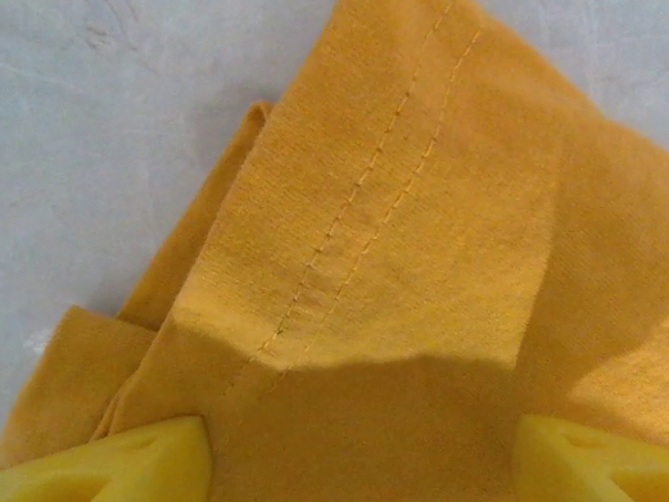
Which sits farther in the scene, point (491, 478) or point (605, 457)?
point (491, 478)

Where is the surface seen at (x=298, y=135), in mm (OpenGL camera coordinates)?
(-6, 19, -82)

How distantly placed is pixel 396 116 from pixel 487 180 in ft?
0.07

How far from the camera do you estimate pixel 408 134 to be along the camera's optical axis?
85mm

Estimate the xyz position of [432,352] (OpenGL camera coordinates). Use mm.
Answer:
(18, -19, -93)

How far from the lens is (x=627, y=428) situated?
0.10 meters

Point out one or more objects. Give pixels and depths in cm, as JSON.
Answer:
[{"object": "shirt", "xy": [441, 225], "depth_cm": 8.9}]

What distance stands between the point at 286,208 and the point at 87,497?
52 millimetres

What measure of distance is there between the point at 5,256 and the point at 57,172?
17mm

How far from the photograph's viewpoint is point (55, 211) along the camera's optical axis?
0.285 ft

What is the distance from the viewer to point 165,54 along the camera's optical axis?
0.274ft

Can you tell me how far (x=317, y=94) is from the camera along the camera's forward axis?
82 mm

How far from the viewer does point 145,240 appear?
0.09m

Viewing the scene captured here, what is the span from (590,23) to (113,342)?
0.10 metres

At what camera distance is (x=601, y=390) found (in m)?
0.10

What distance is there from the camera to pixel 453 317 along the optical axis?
9.2 centimetres
